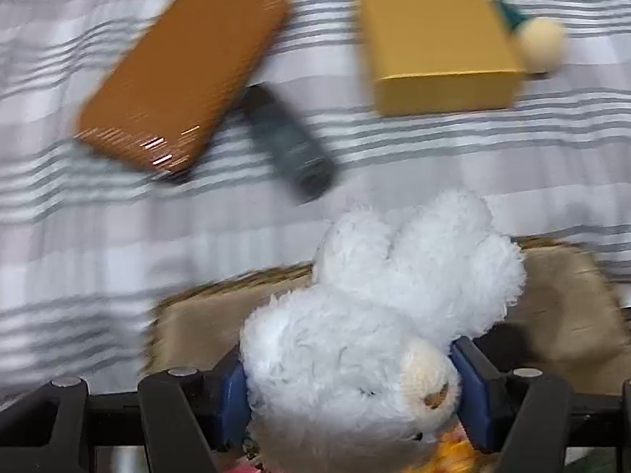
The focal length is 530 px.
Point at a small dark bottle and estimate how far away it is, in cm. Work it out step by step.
Position in the image: (296, 156)
Edge pixels: (268, 155), (304, 125)
Size in pixels = √((304 - 268)² + (155 - 125)²) = 47 px
True size ≈ 2.3 cm
Depth = focal length × true size / size in pixels = 530 × 2.3 / 47 = 25.9 cm
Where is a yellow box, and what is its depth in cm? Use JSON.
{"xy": [439, 50], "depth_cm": 28.3}
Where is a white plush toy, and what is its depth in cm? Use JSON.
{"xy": [352, 377], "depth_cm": 11.5}
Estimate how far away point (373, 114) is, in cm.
29.6
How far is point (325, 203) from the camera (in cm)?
26.7
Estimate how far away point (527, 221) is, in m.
0.274
